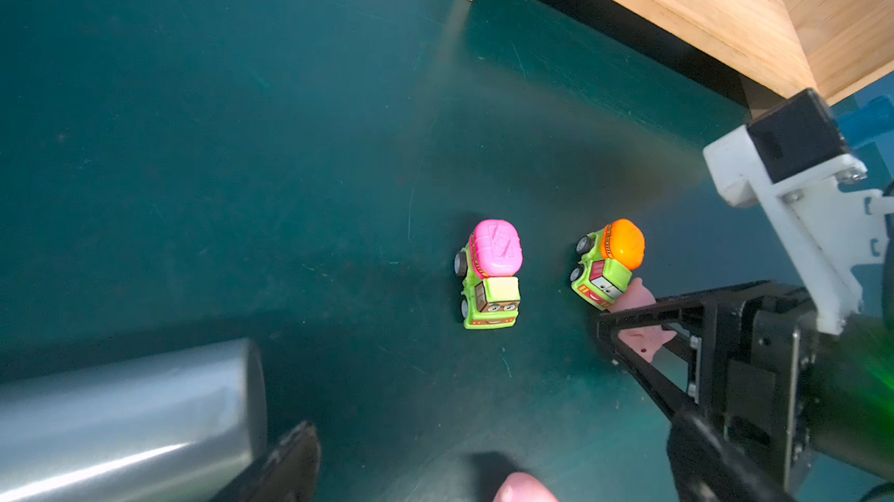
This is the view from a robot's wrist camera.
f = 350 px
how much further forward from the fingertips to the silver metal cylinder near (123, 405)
1.0 centimetres
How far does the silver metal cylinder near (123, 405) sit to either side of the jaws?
10.7 centimetres left
